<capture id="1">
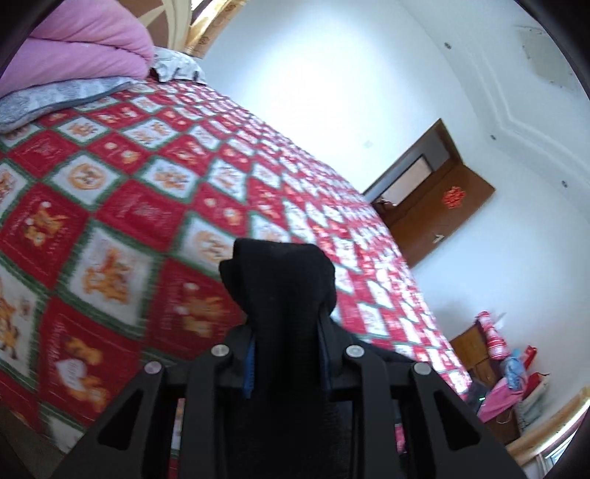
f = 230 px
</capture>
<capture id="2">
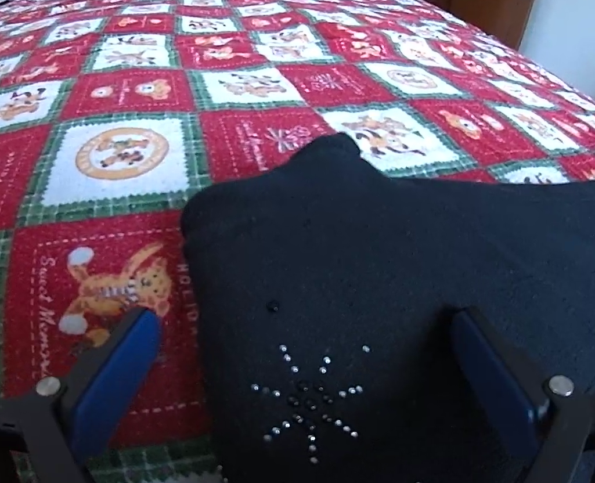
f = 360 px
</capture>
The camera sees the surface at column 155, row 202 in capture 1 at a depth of 10 inches.
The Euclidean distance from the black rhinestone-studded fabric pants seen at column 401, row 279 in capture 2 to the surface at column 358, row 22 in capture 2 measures 20 inches.
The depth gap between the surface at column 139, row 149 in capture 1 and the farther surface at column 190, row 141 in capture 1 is 5 inches.
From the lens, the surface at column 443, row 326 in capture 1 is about 79 inches away.
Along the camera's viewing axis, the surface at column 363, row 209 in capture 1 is 51 inches out.
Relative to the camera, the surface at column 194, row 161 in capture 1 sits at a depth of 14 inches.
